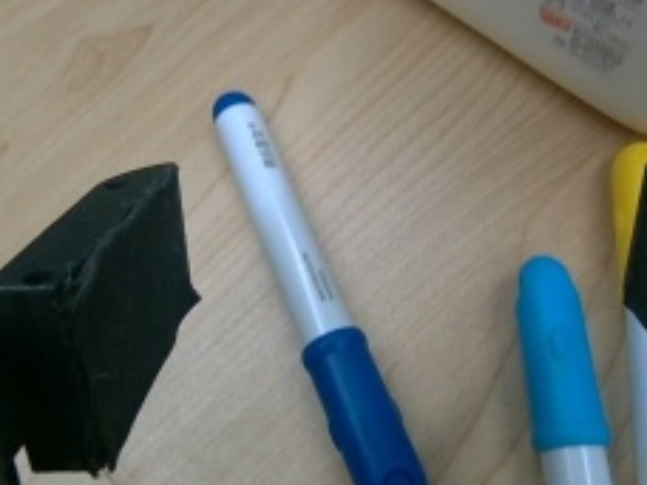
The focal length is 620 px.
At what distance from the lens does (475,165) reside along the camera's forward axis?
0.184m

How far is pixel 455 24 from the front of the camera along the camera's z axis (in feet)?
0.687

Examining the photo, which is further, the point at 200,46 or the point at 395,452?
the point at 200,46

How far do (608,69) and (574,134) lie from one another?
0.027 meters

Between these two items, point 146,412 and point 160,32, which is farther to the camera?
point 160,32

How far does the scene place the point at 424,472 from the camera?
0.144 meters

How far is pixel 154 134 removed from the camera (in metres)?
0.213

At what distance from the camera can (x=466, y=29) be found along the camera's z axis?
0.208 m

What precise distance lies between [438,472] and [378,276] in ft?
0.178

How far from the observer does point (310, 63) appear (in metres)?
0.214

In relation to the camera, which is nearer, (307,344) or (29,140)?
(307,344)

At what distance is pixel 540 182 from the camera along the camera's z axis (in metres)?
0.177

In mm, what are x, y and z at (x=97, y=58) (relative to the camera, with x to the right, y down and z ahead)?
(-83, -69, 234)

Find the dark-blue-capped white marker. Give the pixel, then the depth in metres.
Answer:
[316, 310], 0.163 metres

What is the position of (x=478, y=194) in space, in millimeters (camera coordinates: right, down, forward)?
(46, -14, 180)

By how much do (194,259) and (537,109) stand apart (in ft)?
0.381

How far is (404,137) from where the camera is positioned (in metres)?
0.193

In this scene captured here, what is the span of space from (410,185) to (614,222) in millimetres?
59
